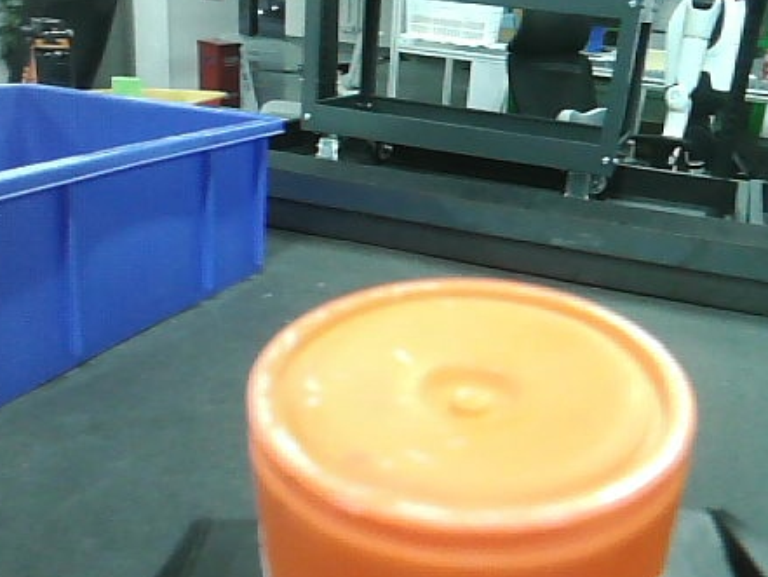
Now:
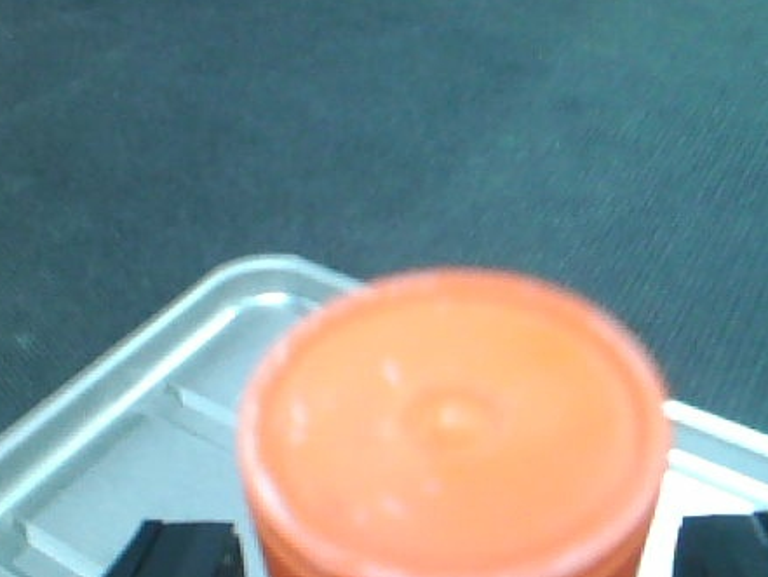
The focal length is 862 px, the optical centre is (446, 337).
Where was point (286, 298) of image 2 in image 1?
out of view
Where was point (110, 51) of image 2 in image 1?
[120, 458]
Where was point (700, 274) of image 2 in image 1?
hidden
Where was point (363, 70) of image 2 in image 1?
hidden
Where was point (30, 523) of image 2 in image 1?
out of view
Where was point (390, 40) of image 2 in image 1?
hidden
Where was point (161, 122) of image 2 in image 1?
[159, 502]
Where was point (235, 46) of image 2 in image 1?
[192, 452]
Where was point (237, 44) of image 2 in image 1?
[193, 451]
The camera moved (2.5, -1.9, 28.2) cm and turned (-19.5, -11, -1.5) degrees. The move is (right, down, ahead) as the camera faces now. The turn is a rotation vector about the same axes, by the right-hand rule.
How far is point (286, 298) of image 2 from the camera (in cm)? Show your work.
Same point in image 1: out of view, so can't triangulate
Estimated depth ≈ 22.6 cm
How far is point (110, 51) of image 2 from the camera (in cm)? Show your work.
Same point in image 1: (120, 458)
Lens distortion: small
Without the rotation = (120, 458) rotated by (19.5, 11, 1.5) degrees = (298, 156)
Shift in x = 298 − 110 = 188 px
Pixels from centre = 298 − 446 = -148 px
Depth = (focal length × move right − pixels from centre × move ahead) ÷ shift = (862 × 2.5 − (-148) × 28.2) ÷ 188 = (2155 − (-4173.6)) ÷ 188 = 6328.6 ÷ 188 = 33.7 cm
